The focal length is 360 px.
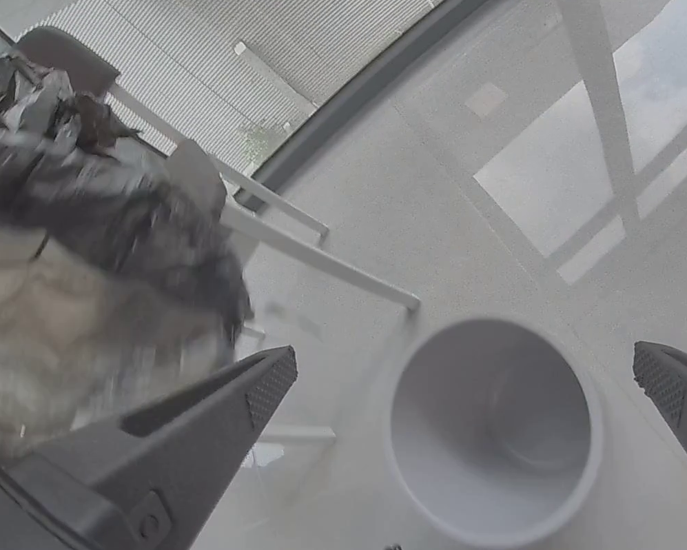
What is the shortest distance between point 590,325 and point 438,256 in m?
0.33

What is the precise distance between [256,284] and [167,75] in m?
0.67

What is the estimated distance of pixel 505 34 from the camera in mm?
744

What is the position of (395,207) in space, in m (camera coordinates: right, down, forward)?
(0.120, -0.155, 0.831)

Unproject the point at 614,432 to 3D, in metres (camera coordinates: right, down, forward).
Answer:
(0.353, 0.250, 0.405)

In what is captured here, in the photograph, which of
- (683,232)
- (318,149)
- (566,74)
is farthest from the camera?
(318,149)

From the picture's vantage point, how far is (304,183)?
1131 mm

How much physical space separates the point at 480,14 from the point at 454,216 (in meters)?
0.70

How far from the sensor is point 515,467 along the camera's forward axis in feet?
1.53

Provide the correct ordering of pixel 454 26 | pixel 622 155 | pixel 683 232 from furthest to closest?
pixel 454 26
pixel 622 155
pixel 683 232

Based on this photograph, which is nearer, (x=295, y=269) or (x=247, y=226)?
(x=247, y=226)

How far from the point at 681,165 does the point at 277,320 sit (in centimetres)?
98.7

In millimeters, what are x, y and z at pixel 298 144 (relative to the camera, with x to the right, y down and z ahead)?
(-157, -404, 1116)

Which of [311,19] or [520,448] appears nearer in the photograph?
[520,448]

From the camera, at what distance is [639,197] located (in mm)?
439

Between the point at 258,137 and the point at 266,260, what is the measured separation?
1.329 ft

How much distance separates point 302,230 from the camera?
3.457ft

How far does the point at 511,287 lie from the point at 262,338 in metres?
0.69

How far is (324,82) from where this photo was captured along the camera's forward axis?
1056 mm

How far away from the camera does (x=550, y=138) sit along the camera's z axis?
0.58 metres

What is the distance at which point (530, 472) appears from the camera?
1.476 feet

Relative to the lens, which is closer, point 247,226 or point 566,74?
point 247,226

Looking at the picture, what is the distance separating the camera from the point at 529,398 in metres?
0.49
